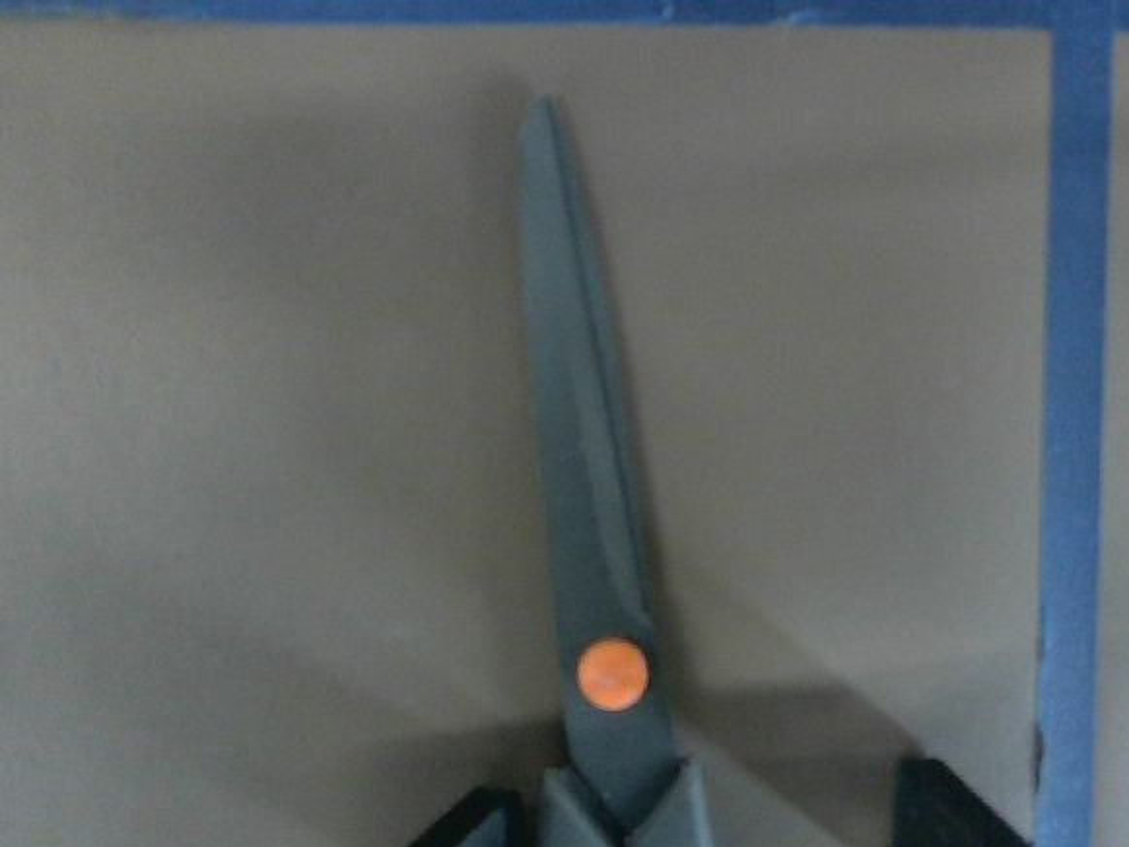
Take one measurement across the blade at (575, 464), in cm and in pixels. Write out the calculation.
Real span ≈ 1.3 cm
Edges: (543, 469), (628, 457)
Apparent span = √((628 − 543)² + (469 − 457)²) = 86 px
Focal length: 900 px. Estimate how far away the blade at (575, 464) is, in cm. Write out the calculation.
Distance from the camera = focal length × real span / apparent span = 900 × 1.3 / 86 = 13.6 cm
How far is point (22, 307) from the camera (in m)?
0.124
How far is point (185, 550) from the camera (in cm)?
12.9
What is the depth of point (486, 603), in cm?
13.5
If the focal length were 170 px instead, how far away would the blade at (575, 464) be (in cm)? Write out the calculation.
Distance from the camera = focal length × real span / apparent span = 170 × 1.3 / 86 = 2.6 cm
